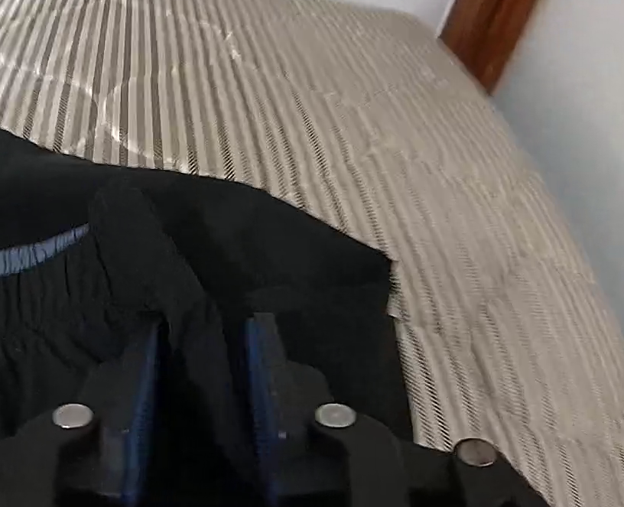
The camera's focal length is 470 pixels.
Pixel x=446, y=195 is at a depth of 245 mm.
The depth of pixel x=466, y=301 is 206 mm.
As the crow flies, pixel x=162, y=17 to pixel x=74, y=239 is 198 mm.
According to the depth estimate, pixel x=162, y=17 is 268 mm from the camera.
